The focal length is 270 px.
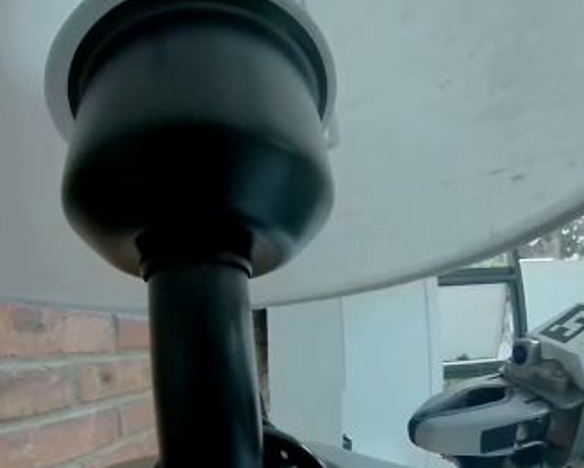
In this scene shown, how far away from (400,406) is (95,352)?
2145 millimetres

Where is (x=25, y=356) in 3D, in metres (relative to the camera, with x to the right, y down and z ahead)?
(-0.245, 0.098, 0.156)

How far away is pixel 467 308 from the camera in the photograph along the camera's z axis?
2.273m

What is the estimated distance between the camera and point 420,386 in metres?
1.784

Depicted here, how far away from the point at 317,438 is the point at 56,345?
0.818 meters

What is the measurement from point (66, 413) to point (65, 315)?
11.1cm

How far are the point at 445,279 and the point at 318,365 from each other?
2008mm

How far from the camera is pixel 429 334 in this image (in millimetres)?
1934

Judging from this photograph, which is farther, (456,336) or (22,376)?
(456,336)

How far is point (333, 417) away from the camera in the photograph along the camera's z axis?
28.75 inches

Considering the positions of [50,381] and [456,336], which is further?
[456,336]

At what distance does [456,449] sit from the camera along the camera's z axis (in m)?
0.144

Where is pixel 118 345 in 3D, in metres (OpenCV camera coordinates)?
(-0.228, 0.139, 0.286)

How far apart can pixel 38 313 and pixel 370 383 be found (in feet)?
6.842

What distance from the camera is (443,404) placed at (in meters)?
0.190

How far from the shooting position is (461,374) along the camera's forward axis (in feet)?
6.787

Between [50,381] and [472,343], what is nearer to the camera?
[50,381]

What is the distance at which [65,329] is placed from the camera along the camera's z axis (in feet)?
0.692

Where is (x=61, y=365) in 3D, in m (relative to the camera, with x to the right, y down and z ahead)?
(-0.239, 0.124, 0.193)

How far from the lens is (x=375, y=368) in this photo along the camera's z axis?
1836mm
